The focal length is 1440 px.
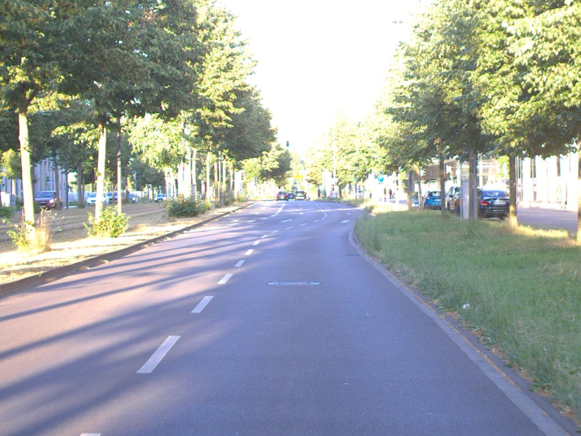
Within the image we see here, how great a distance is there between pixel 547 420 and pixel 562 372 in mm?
740

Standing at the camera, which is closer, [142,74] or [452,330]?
[452,330]

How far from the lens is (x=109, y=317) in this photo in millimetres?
18220

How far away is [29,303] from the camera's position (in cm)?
2056

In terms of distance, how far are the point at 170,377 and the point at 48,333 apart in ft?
13.3

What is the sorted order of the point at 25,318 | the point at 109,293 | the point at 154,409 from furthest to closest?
the point at 109,293, the point at 25,318, the point at 154,409

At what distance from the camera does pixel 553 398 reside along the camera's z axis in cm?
1061

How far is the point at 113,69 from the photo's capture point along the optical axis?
32.9 metres

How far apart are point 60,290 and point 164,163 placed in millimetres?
36737

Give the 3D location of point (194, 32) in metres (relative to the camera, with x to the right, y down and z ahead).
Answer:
(-2.80, -5.40, 42.10)

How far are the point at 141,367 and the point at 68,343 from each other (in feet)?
7.45

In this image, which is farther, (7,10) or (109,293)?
(109,293)

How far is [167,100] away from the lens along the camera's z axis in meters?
40.1

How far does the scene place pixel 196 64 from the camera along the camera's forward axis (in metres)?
42.2

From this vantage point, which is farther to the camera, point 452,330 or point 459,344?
point 452,330

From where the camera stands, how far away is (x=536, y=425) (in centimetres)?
984

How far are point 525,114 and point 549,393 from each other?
22596mm

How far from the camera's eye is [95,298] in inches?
859

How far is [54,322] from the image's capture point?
17.6m

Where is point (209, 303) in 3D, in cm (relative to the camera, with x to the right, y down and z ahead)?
(-116, 122, 2076)

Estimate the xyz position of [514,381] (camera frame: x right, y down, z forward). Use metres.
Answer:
(1.88, 1.37, 12.08)

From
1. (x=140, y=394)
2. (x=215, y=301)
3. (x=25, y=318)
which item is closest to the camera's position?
(x=140, y=394)

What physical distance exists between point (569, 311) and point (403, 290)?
7602mm
